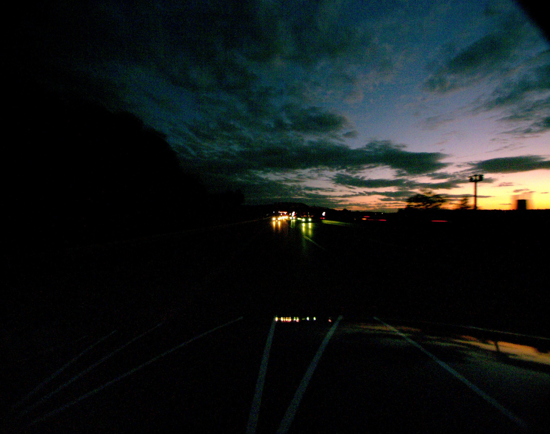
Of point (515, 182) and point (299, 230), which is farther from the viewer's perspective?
point (299, 230)

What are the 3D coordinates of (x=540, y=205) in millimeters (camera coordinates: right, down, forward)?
(6105, -313, 4467)

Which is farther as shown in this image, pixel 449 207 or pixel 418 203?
pixel 418 203

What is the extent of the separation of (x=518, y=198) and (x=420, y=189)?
48.1 metres

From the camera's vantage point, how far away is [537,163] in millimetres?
4479

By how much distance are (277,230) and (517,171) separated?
1848 cm

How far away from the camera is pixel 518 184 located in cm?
485

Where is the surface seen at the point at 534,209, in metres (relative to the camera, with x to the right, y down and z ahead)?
(6.12, -0.23, 4.58)

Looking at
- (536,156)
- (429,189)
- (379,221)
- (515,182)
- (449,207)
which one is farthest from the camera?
(429,189)

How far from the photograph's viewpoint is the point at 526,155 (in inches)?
184

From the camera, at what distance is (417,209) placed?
46.0m

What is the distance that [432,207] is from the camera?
42573 millimetres

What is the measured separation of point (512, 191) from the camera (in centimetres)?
495

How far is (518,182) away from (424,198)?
47.1 metres

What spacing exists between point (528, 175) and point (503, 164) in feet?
2.24

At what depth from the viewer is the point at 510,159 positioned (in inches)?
196

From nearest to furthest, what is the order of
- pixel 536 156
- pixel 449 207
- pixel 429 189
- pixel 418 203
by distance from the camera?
1. pixel 536 156
2. pixel 449 207
3. pixel 429 189
4. pixel 418 203

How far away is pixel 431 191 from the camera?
138 feet

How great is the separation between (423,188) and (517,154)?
48.9m

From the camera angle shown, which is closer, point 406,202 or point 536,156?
point 536,156

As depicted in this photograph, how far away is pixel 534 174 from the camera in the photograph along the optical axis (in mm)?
4539

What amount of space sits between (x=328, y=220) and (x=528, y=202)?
3385cm

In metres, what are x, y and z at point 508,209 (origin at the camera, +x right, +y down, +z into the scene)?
(6.11, -0.27, 5.09)
